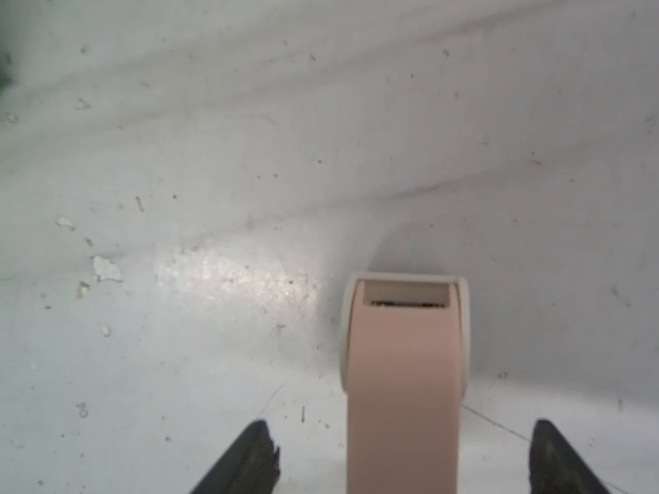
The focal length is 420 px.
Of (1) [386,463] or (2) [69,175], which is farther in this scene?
(2) [69,175]

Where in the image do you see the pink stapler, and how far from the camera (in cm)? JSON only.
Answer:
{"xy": [405, 344], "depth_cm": 9.0}

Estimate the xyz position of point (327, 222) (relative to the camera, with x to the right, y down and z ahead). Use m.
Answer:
(0.000, -0.006, 0.109)

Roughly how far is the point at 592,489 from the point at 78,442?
0.150m

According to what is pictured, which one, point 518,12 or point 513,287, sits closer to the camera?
point 518,12

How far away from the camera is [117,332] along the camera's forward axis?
136 millimetres

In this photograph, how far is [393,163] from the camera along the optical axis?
10.0 centimetres

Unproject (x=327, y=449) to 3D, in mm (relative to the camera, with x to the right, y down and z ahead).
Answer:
(1, 57, 134)

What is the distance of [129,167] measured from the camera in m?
0.116

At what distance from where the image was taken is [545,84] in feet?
0.280

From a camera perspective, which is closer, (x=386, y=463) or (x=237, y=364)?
(x=386, y=463)

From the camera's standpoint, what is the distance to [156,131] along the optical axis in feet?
0.366

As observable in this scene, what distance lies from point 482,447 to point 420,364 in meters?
0.052

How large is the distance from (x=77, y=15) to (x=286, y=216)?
65 millimetres

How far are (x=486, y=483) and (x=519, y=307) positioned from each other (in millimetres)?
55

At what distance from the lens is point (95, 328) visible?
0.137 m

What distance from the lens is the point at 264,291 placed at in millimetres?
121

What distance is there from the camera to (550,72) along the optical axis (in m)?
0.084
